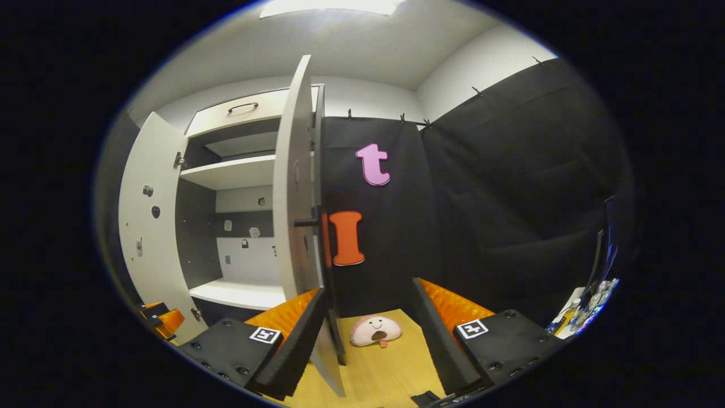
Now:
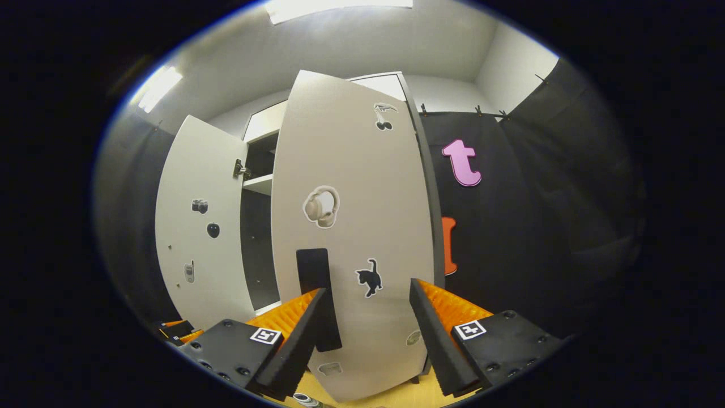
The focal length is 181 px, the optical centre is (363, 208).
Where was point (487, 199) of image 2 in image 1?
[393, 197]
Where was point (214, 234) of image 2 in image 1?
[156, 215]
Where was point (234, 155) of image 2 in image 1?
[176, 148]
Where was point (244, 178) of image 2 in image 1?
[181, 168]
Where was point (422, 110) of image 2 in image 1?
[348, 115]
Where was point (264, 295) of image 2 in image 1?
[196, 274]
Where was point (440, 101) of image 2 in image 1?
[373, 107]
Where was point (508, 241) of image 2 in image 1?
[414, 235]
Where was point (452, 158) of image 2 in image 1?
[363, 160]
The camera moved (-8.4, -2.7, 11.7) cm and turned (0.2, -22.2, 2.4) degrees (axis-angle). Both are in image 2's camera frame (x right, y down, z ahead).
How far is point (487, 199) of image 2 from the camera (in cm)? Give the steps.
Match in image 1: (393, 197)
Lens distortion: too large to triangulate
Estimated depth ≈ 74.6 cm
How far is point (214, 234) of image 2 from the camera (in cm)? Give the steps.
Match in image 1: (156, 215)
Lens distortion: too large to triangulate
Estimated depth ≈ 33.1 cm
